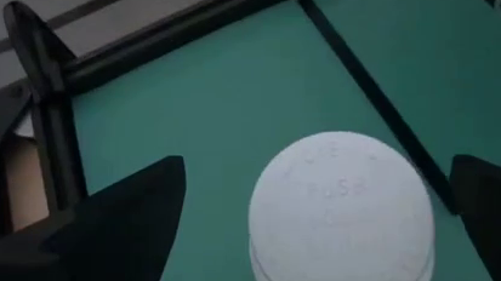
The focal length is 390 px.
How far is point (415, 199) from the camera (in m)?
0.105
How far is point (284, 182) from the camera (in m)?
0.112
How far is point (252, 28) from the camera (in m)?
0.312
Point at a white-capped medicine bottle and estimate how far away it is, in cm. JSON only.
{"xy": [342, 221], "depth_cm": 10.3}
